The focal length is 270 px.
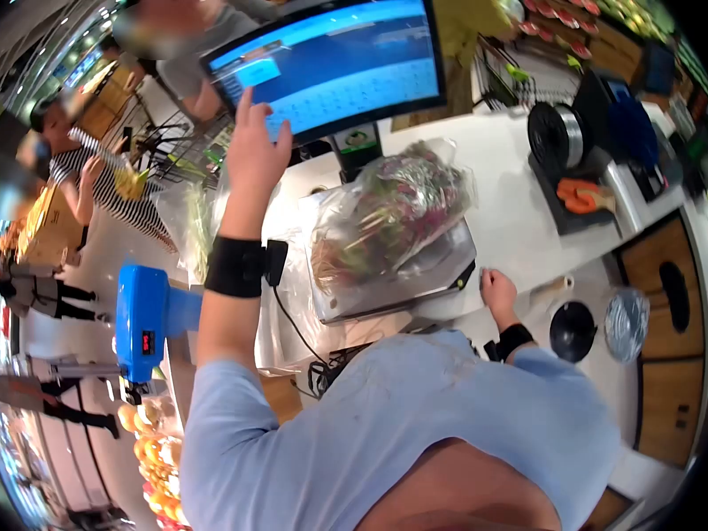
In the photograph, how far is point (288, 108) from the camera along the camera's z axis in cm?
39.4

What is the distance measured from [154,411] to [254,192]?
0.717 metres

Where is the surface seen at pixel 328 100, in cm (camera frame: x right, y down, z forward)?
(-3.9, -27.9, 39.9)

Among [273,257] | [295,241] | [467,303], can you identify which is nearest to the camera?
[273,257]

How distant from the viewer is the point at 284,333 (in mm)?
701

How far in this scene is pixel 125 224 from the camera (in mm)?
969

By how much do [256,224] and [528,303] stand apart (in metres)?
1.591

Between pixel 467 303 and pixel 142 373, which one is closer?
pixel 142 373

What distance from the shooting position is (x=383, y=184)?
468mm

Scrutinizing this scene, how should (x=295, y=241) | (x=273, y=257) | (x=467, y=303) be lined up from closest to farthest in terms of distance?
(x=273, y=257), (x=467, y=303), (x=295, y=241)

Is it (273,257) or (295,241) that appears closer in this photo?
(273,257)

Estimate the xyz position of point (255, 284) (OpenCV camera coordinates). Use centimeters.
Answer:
(-13.9, 2.7, 36.8)

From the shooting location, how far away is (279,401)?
100.4cm

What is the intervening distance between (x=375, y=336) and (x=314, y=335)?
151 mm

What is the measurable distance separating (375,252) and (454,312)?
0.310 meters

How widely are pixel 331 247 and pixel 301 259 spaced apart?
24.7 centimetres

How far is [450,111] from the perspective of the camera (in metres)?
0.976

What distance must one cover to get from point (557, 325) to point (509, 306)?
3.618ft

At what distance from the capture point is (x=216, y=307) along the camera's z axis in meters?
0.332

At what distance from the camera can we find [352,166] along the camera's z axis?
0.669 meters

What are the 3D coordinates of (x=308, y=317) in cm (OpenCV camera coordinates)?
(-11.2, 13.2, 66.9)

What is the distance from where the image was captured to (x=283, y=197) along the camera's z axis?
83.3cm
